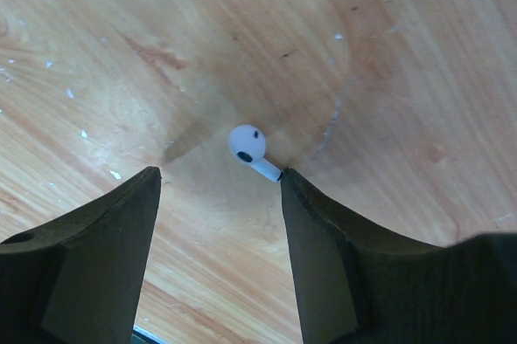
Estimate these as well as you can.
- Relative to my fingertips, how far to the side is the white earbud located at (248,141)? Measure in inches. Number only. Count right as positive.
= 0.5
